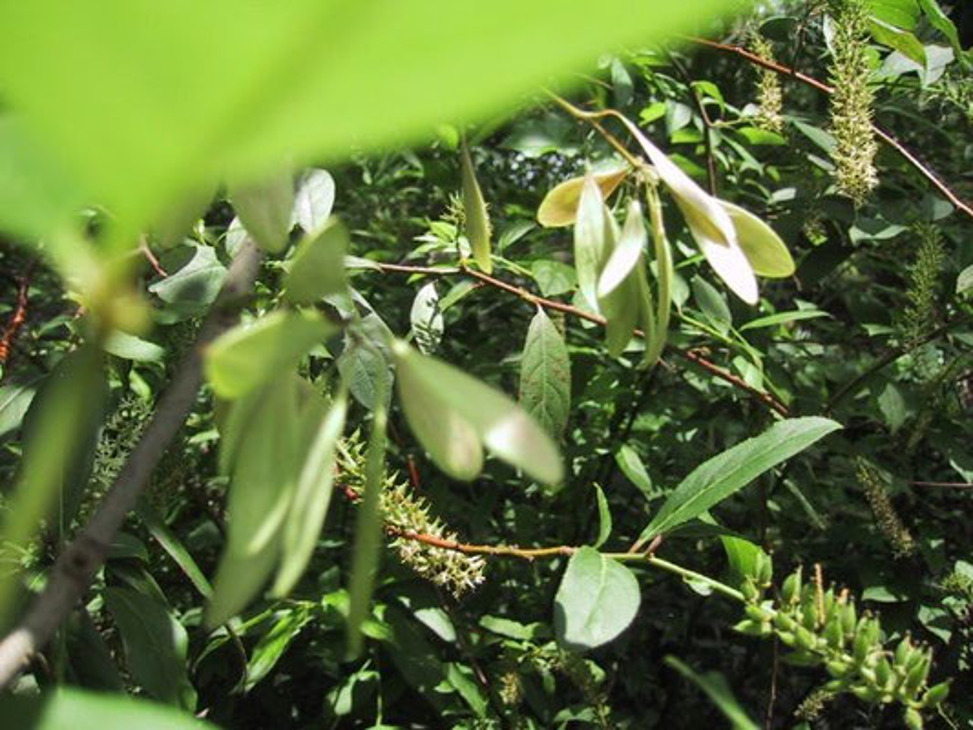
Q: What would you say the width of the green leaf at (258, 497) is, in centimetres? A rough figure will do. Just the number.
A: 1
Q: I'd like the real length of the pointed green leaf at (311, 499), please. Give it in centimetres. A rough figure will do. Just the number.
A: 3
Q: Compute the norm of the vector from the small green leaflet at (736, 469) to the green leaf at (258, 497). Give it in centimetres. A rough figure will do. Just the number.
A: 21
